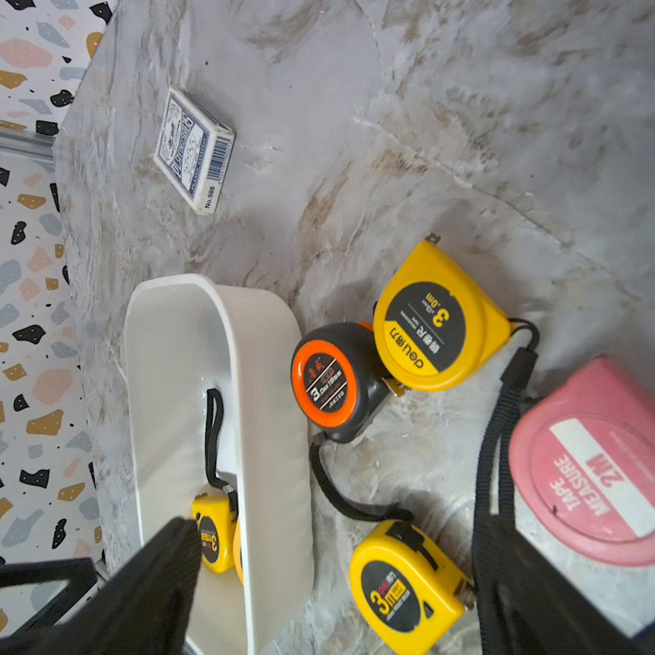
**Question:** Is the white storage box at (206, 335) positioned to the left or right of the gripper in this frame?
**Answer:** Left.

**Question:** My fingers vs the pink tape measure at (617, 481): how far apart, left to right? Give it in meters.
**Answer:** It comes to 0.095 metres right.

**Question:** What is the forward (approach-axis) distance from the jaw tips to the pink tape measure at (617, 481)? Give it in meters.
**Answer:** It's 0.029 metres.

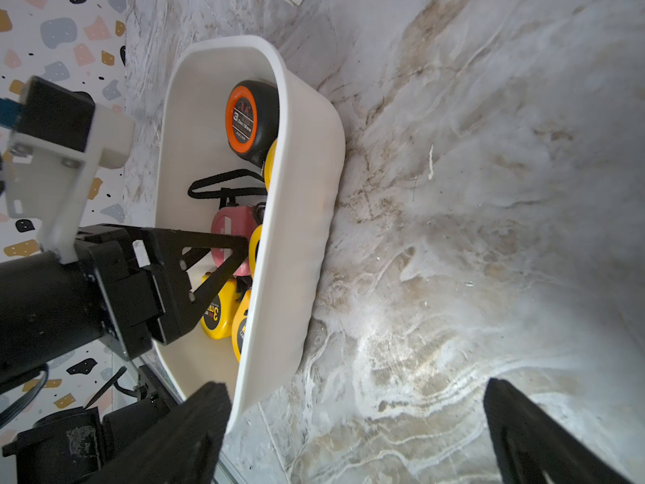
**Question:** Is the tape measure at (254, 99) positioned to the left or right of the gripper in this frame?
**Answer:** Left.

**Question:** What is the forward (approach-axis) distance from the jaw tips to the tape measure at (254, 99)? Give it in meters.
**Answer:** It's 0.148 metres.

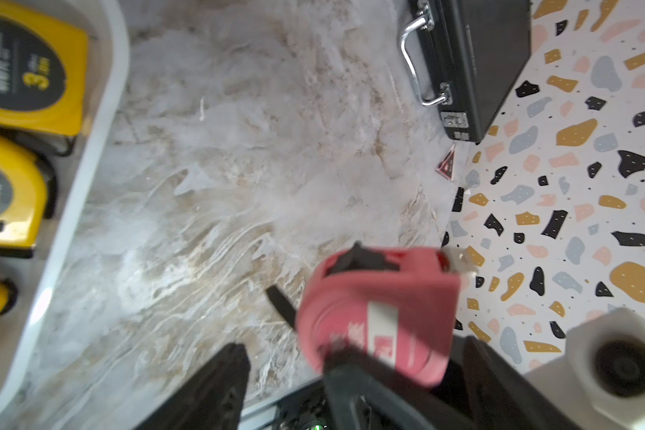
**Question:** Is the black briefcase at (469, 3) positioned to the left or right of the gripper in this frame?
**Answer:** Right.

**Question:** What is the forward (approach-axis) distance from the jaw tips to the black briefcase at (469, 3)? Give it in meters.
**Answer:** It's 0.301 metres.

